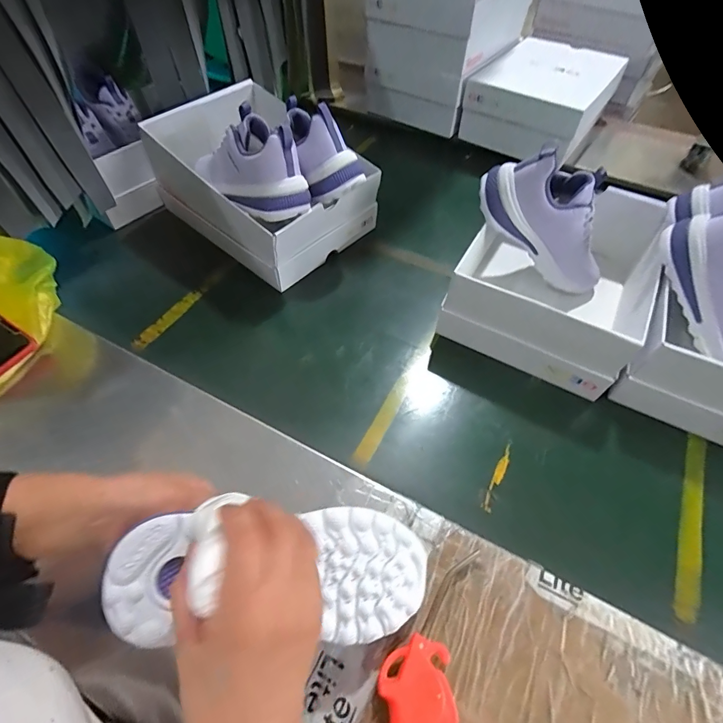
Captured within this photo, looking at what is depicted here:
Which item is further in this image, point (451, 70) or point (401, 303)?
point (451, 70)

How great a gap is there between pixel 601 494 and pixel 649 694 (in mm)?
177

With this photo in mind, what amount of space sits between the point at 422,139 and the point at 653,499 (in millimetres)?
805

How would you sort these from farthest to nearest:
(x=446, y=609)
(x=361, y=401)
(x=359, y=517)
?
(x=361, y=401) → (x=446, y=609) → (x=359, y=517)

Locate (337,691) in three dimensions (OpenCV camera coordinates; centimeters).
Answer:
(-2.0, 27.1, 33.2)

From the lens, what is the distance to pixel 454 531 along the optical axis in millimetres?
400

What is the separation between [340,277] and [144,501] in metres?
0.450

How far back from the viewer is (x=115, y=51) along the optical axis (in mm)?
656

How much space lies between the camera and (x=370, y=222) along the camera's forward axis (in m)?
0.706

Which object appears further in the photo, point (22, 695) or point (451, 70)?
point (451, 70)

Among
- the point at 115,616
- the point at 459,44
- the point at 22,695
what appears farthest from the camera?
the point at 459,44

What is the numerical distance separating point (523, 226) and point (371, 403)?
0.311 m

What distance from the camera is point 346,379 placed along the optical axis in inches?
21.67

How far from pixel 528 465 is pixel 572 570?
4.46 inches

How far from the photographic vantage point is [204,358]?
1.807 ft

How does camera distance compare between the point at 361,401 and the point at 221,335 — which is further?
the point at 221,335

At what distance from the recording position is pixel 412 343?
1.897 ft

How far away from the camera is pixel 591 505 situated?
446 mm

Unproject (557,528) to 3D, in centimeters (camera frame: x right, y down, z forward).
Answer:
(21.3, 18.2, 43.9)

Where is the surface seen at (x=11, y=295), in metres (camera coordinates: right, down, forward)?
(-0.451, -0.085, 0.521)

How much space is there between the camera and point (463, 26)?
0.725m

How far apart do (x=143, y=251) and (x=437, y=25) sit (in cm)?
67.8

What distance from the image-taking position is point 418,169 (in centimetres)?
88.7
